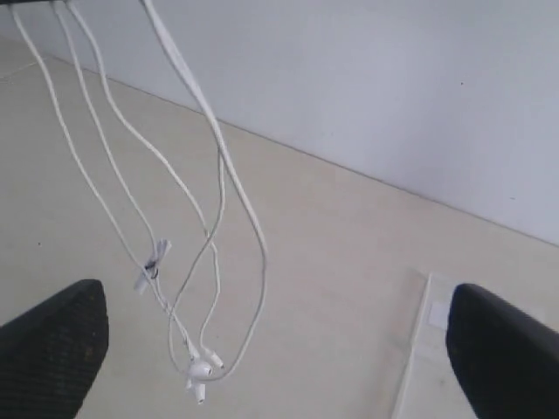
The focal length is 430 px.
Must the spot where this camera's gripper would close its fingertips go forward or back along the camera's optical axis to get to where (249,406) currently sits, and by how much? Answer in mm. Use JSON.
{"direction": "forward", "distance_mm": 256}

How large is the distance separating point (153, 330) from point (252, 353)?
0.340 feet

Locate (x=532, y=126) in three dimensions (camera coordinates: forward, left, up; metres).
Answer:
(0.447, -0.262, 0.068)

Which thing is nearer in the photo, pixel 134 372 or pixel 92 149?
pixel 134 372

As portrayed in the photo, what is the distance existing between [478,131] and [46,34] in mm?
811

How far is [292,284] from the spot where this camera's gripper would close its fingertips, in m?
0.359

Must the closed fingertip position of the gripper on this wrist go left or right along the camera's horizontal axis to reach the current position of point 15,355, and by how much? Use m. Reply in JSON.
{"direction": "left", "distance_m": 0.048}

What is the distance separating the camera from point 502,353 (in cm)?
9.5

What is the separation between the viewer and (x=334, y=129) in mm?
594

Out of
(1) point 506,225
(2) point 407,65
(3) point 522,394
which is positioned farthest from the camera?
(1) point 506,225

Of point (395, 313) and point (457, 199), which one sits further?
point (457, 199)

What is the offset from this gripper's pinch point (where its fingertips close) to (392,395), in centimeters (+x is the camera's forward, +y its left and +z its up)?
(26.3, -10.1, -14.7)

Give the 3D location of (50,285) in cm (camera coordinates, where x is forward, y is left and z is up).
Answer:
(47.2, 24.8, -10.1)

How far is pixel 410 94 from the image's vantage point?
1.645 feet

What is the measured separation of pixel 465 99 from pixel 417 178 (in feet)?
0.422

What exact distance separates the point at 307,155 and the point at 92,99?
1.337ft

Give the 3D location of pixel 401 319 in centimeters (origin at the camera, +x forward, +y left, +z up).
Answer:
(43.9, -12.5, -12.8)

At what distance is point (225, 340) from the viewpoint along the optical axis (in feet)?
1.388

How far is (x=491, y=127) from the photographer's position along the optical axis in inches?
18.59

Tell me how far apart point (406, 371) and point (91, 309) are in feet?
1.179

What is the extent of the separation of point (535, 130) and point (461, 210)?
0.467ft

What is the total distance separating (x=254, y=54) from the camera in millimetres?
593

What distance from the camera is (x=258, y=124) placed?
67.3cm

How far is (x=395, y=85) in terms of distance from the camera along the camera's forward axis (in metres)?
0.504

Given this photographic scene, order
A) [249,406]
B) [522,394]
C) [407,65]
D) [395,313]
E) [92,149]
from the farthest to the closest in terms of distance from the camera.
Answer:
[92,149]
[407,65]
[395,313]
[249,406]
[522,394]

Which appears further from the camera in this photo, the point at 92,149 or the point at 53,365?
the point at 92,149

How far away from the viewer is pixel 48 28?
0.839 meters
